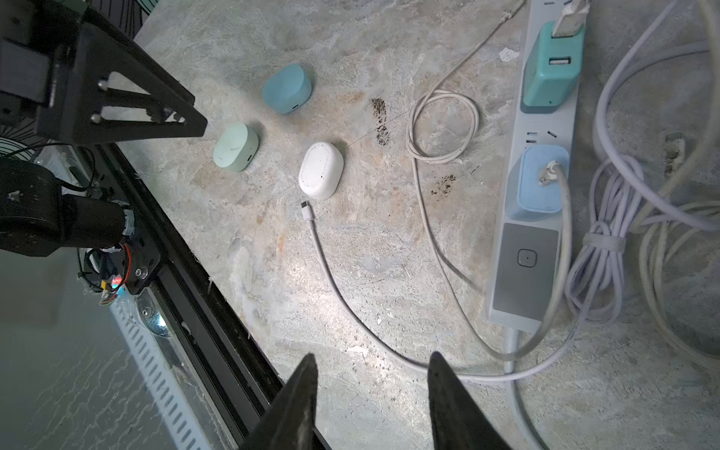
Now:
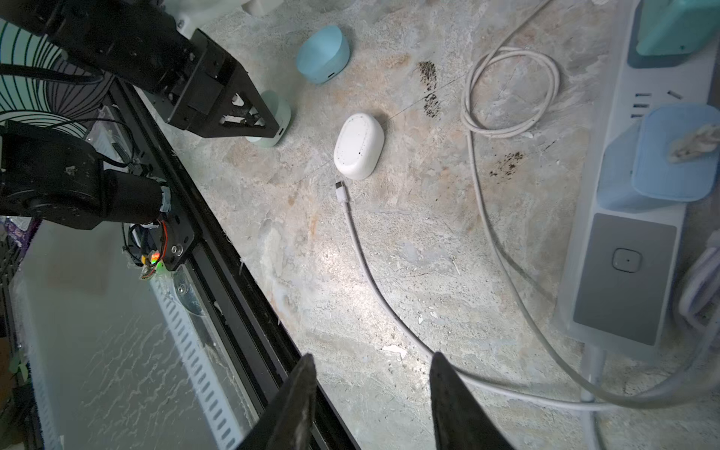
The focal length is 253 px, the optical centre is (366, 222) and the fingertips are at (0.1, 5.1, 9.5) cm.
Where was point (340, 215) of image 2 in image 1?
[306, 231]
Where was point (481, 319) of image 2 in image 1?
[428, 315]
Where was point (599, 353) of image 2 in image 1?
[514, 332]
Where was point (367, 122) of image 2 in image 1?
[328, 149]
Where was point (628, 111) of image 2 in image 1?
[523, 145]
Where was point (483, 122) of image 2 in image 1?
[424, 150]
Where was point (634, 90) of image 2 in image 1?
[526, 130]
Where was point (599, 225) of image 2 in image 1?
[507, 232]
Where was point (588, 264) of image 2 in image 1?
[501, 262]
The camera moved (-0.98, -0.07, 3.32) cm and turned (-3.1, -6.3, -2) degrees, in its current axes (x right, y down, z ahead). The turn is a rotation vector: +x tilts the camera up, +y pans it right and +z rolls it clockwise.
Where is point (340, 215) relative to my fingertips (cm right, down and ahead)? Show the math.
Match in image 1: (306, 231)
Lens distortion: small
Without the rotation = (306, 231) rotated by (3.1, 6.3, 2) degrees = (335, 216)
Parallax in x = 335 - 340 = -5 px, too small to triangulate
Depth by eye ~ 26.6 cm
Right of the camera = (x - centre x) * depth / focal length = (340 - 366) * 26.6 / 253 = -2.7 cm
Down from the camera = (y - centre y) * depth / focal length = (215 - 222) * 26.6 / 253 = -0.7 cm
From the fingertips = (right, down, depth) - fingertips = (-2.7, -0.7, 26.6) - (0.1, 5.1, 9.5) = (-2.8, -5.8, 17.1) cm
Between the fingers? no
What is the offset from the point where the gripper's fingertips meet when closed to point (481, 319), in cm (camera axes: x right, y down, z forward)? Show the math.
Match in image 1: (428, 315)
Lens distortion: small
Without the rotation = (428, 315) rotated by (3.1, 6.3, 2) degrees = (454, 305)
Parallax in x = 454 - 481 = -27 px
Pixels from centre = 454 - 366 = 88 px
Depth = (focal length * move right - pixels from centre * move ahead) / parallax = (253 * (-0.98) - 88 * 3.32) / (-27) = (-247.94 - 292.16) / (-27) = -540.1 / (-27) = 20.0 cm
Right of the camera ~ 9.1 cm
Down from the camera ~ 7.1 cm
From the fingertips = (right, down, depth) - fingertips = (9.1, 7.1, 20.0) - (0.1, 5.1, 9.5) = (9.0, 2.0, 10.5) cm
Between the fingers? no
